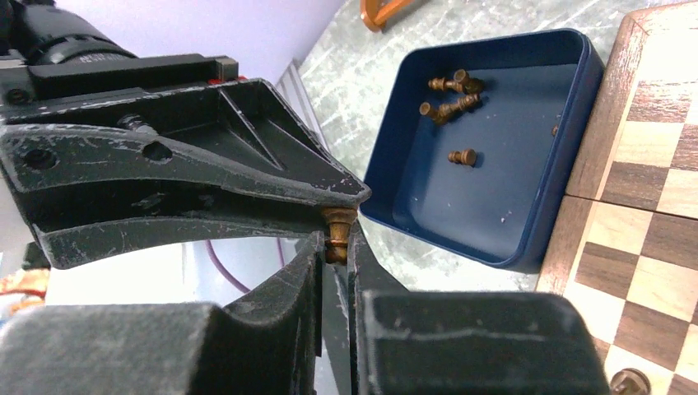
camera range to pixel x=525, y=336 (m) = 0.032
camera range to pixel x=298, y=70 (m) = 0.682
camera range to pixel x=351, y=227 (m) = 0.152
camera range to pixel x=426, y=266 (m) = 0.371
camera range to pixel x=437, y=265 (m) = 0.361
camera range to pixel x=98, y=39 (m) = 0.183
